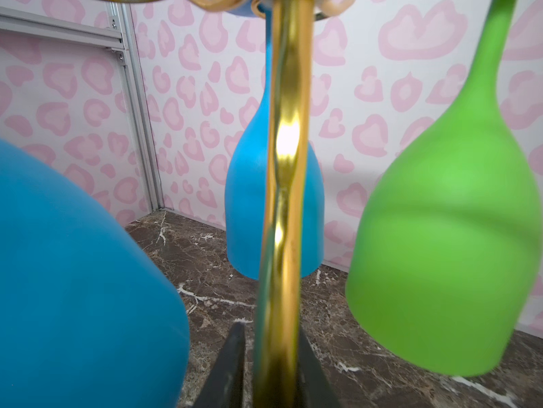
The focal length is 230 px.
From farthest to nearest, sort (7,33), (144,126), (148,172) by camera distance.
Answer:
(148,172) > (144,126) > (7,33)

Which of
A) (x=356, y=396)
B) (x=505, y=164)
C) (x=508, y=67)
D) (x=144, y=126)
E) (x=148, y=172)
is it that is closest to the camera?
(x=505, y=164)

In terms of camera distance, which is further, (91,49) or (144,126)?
(144,126)

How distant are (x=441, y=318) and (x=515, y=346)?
0.371m

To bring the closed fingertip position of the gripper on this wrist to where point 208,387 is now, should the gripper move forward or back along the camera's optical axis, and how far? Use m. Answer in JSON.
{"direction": "back", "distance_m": 0.033}

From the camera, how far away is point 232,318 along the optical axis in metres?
0.345

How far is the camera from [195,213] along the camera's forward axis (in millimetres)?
645

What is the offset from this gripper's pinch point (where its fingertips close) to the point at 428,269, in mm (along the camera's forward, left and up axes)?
(4, -70, 25)

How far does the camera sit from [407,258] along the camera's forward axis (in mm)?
103

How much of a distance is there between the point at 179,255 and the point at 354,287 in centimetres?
41.6

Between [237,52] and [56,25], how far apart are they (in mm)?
331

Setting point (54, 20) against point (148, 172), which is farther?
point (148, 172)

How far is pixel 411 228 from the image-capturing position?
101 millimetres

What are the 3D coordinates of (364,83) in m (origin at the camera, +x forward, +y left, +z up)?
(0.367, -0.148, 0.180)

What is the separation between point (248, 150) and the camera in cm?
15.1

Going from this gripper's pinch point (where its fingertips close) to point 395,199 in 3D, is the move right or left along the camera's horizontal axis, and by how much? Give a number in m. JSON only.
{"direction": "right", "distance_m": 0.062}

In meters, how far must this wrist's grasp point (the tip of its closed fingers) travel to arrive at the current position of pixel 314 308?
0.301

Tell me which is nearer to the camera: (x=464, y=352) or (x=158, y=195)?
(x=464, y=352)

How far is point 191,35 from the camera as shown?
1.544 ft

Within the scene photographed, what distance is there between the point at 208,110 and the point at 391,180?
1.582 feet

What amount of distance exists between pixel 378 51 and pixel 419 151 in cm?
31.8

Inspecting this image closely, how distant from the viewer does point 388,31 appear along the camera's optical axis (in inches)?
13.20

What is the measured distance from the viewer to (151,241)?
0.512 m

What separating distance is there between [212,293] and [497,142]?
38.5 cm

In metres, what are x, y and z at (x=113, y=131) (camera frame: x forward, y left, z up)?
(0.558, 0.396, 0.169)

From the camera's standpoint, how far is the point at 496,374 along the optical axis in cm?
28.8

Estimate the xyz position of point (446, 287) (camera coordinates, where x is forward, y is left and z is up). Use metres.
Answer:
(0.096, -0.072, -0.032)
